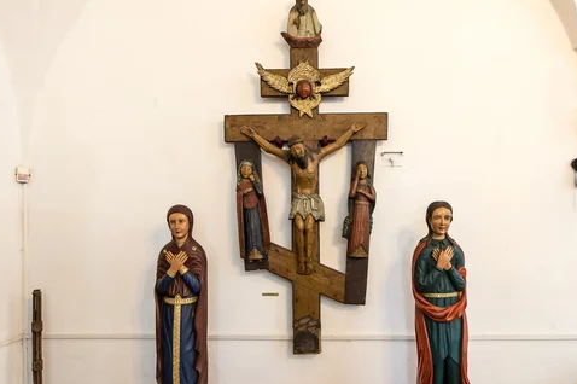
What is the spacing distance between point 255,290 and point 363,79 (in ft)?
4.68

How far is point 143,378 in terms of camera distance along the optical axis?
2.57 m

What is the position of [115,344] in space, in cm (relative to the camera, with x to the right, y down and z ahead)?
(-106, 93, 259)

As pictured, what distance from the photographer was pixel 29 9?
2.63 meters

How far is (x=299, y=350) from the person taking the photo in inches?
96.5

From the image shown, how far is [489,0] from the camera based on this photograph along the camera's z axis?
2.58 m

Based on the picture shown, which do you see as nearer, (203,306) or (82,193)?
(203,306)

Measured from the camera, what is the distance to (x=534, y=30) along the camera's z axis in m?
2.56

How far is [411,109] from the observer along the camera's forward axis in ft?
8.43

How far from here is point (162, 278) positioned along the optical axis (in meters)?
2.15

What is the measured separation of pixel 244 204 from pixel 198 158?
0.44 meters

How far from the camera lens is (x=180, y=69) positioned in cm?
266

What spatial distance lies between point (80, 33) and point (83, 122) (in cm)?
55

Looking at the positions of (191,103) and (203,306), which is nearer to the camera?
(203,306)

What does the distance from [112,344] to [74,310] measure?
0.32 meters

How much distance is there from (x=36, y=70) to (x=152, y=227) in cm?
120

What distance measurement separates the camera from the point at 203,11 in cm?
267

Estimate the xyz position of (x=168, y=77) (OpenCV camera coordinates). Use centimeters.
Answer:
(-73, -69, 266)

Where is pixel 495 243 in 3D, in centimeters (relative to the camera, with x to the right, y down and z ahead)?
(122, 30, 251)

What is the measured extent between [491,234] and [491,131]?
614mm
